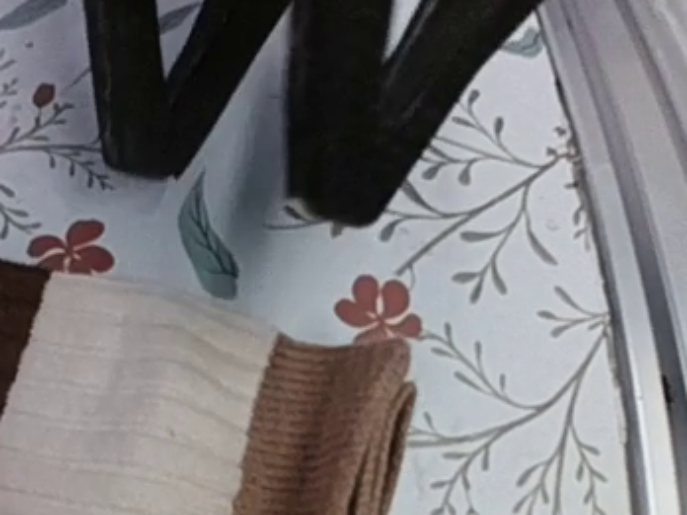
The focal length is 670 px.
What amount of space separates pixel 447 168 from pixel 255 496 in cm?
9.6

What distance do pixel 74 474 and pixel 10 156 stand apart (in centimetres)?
7.6

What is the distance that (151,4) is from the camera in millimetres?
115

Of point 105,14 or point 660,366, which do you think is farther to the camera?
point 660,366

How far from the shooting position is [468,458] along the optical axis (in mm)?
123

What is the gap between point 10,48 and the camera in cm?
15.3

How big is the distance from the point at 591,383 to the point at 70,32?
0.507 feet

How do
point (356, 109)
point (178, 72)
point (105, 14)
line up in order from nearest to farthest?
point (356, 109) < point (105, 14) < point (178, 72)

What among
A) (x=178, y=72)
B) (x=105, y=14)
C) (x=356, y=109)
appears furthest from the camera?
(x=178, y=72)

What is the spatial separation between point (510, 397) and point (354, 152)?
0.07 meters

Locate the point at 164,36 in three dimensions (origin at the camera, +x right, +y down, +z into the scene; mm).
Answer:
(-46, -59, 167)

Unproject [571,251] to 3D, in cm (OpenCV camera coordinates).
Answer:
(5.6, -0.2, 16.0)

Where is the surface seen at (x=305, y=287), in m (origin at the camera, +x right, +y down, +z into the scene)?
(-0.008, 0.006, 0.135)

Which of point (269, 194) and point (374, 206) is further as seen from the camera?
point (269, 194)

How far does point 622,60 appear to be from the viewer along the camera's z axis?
0.720ft

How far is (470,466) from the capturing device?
0.400 ft

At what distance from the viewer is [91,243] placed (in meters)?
0.13

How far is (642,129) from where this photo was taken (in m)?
0.20

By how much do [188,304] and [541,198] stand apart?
95mm

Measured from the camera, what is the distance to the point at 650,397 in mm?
141

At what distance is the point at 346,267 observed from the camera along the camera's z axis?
140mm

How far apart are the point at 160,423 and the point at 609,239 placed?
121 mm

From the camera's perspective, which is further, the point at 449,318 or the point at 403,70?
the point at 449,318
